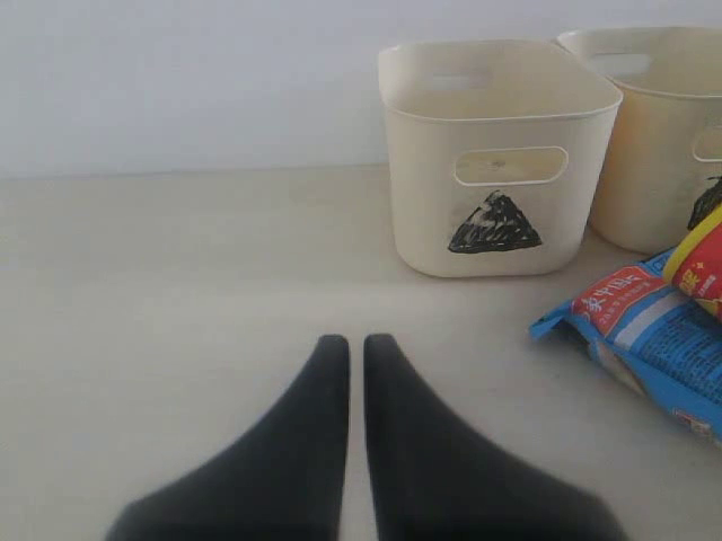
How much more forward travel do the fingers need to be level with the triangle bin seen at <498, 159>, in cm? Number only.
33.7
Report fingertip-to-blue packet seen at <656, 343> range. Answer in cm. Number only.
25.2
Which way is the triangle bin seen at <498, 159> from the fingertips, left or right, and how far, in cm?
right: 10.9
